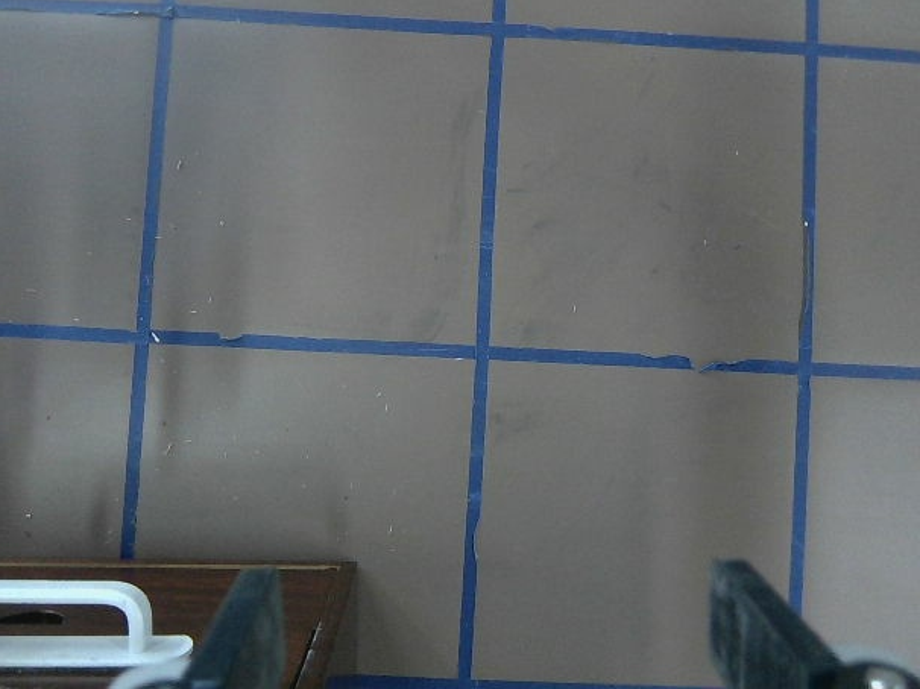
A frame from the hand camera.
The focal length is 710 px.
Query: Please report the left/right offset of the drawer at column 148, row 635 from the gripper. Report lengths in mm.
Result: For the drawer at column 148, row 635: 162 millimeters to the left.
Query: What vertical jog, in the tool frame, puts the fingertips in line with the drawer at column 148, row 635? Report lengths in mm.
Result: For the arm to point straight at the drawer at column 148, row 635, its up/down shift in gripper coordinates is 120 millimeters down.
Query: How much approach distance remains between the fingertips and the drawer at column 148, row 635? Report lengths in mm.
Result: That'd be 186 millimeters.
